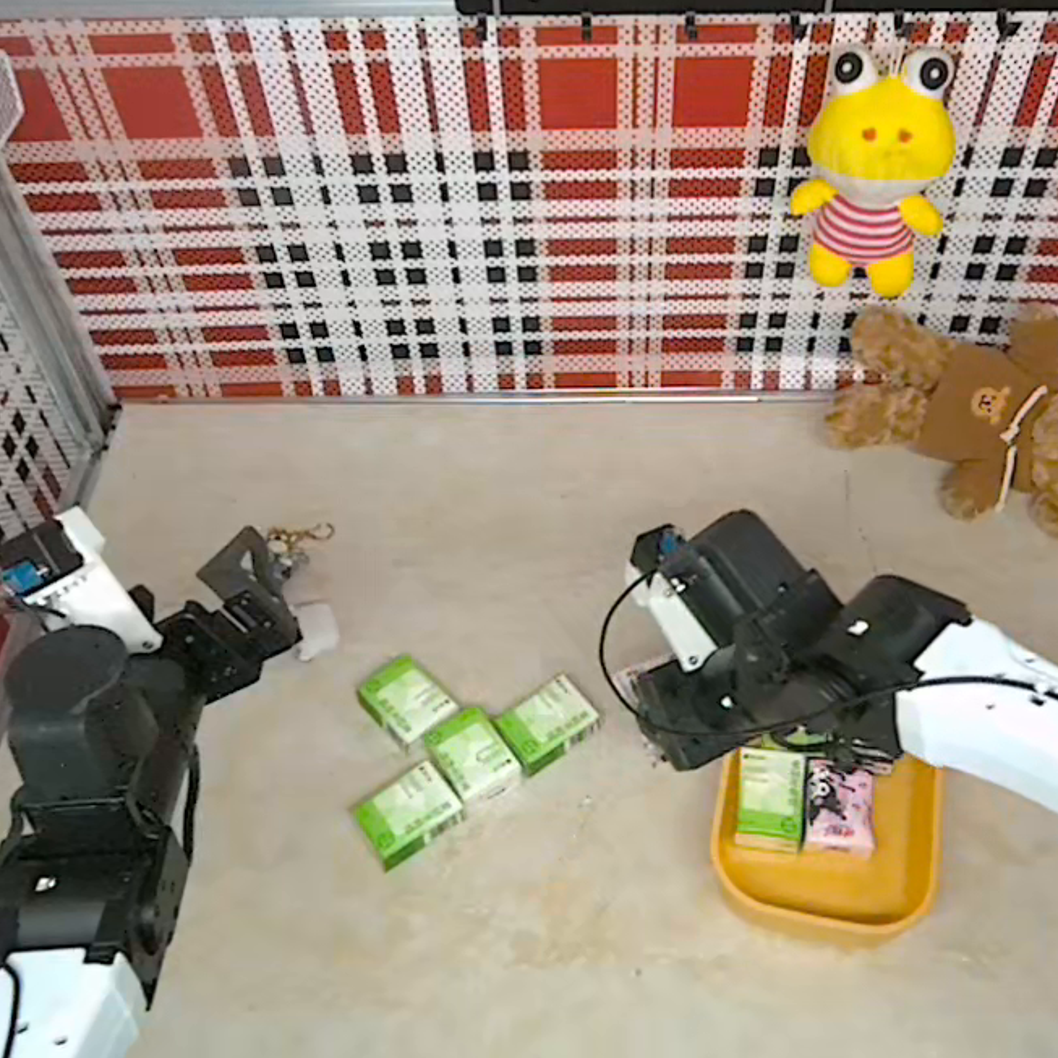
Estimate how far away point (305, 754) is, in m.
0.983
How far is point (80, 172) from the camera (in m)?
1.070
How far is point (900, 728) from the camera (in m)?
0.583
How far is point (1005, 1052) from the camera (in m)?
0.836
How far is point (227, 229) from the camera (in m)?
1.128
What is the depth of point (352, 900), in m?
0.915
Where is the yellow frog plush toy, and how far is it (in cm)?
(867, 209), 100.3 cm
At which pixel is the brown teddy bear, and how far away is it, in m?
(1006, 425), 1.113 m
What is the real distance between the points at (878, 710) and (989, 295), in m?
0.738
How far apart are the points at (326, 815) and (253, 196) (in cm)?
56.2
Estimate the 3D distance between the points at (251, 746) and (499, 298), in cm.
49.9
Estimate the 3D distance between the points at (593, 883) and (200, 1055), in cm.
30.3
